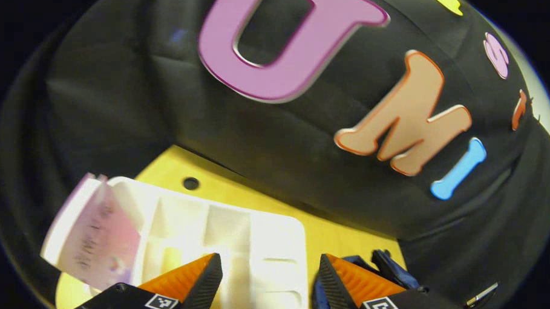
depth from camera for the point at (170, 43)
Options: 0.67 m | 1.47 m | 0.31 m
0.31 m
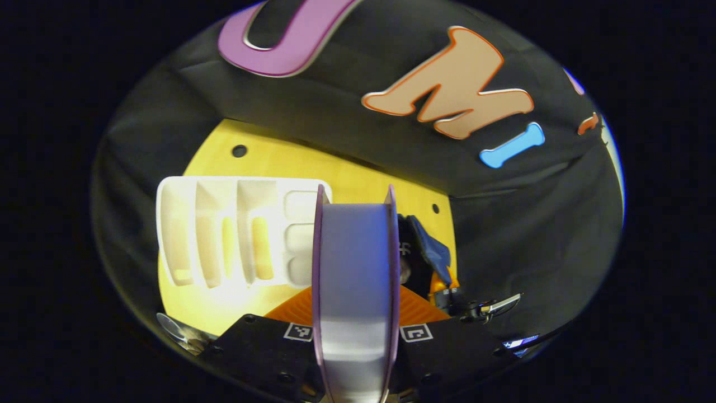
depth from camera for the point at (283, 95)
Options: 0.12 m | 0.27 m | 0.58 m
0.27 m
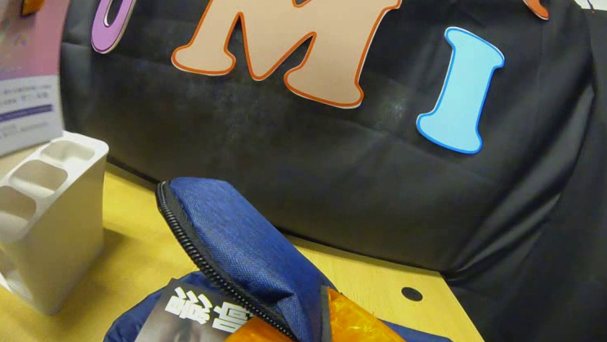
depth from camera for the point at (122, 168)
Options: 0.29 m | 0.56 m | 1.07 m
0.56 m
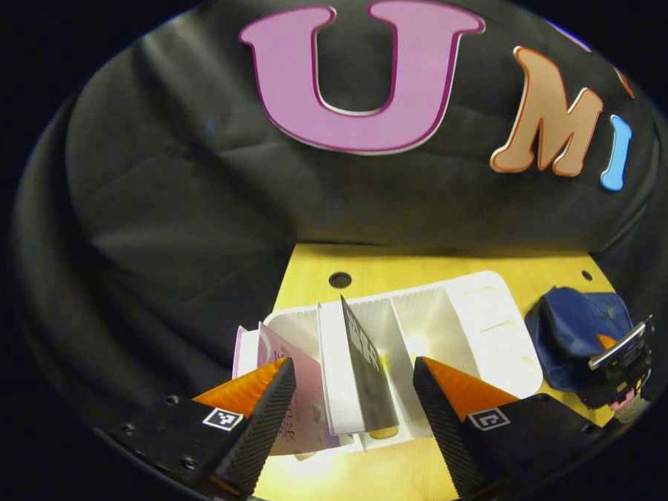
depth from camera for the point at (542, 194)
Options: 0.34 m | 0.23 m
0.34 m
